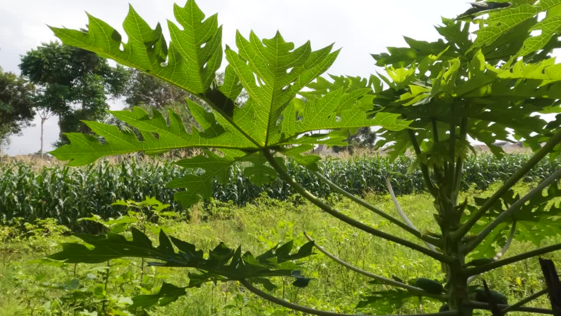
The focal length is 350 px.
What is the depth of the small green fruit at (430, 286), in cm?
75.9
